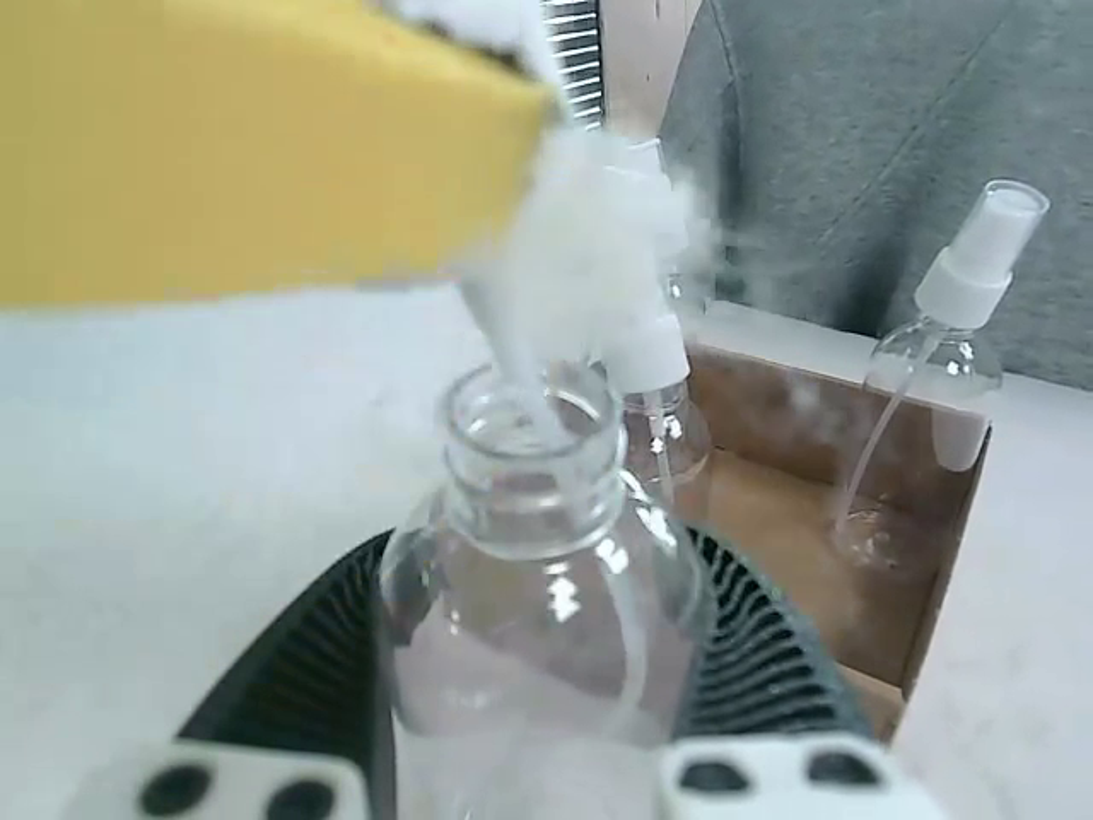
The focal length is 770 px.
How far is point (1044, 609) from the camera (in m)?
0.312
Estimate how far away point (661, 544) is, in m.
0.107
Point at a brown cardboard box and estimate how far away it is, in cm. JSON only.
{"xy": [788, 427], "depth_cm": 37.4}
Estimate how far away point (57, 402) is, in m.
0.455
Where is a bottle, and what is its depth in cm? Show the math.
Position in the image: (543, 593)
Edge pixels: (379, 594), (707, 589)
Span in the image = √((707 − 379)² + (594 − 589)²) = 328 px
Physical span ≈ 4.6 cm
Depth = focal length × physical span / span in the image = 770 × 4.6 / 328 = 10.8 cm
